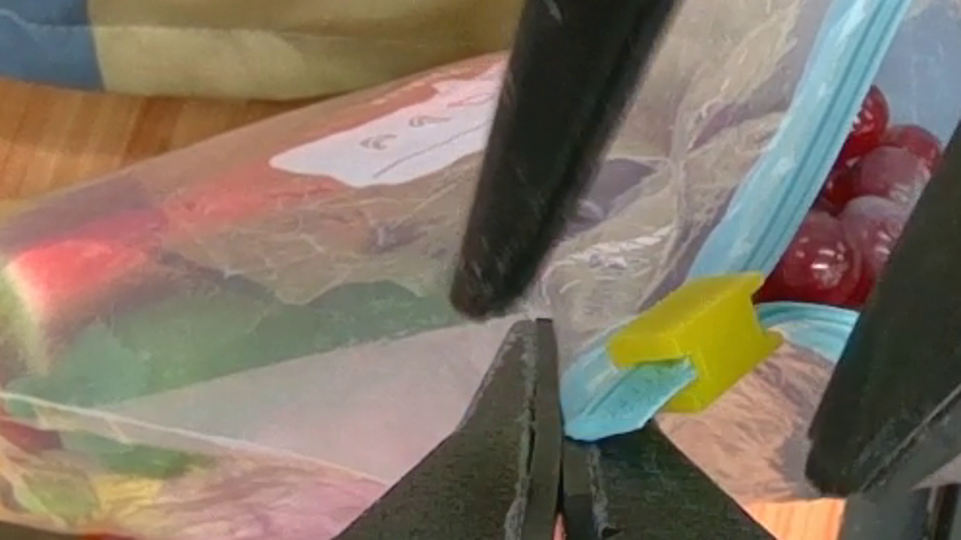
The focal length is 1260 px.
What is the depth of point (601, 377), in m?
0.115
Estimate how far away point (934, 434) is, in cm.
10.1
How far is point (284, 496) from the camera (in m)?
0.181
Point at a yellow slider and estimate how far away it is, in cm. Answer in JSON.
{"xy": [693, 342], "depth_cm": 11.2}
